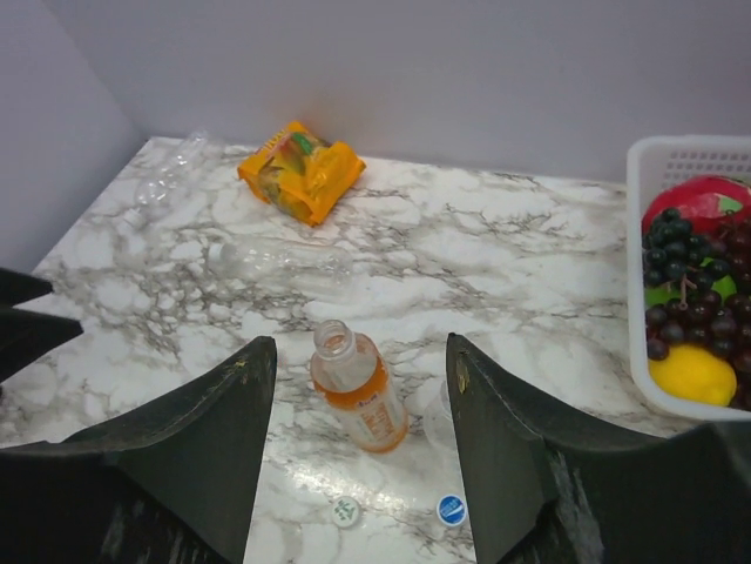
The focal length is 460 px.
If this photo were rotated 180 degrees, which would then sit nearer the bottom edge, the white cap at [344, 510] or the orange bottle at [358, 395]?
Answer:
The orange bottle.
Ranking the objects by how close they appear to the image's bottom edge, closest first, does the blue cap at [451, 509] rank above the orange bottle at [358, 395]?
Answer:
Yes.
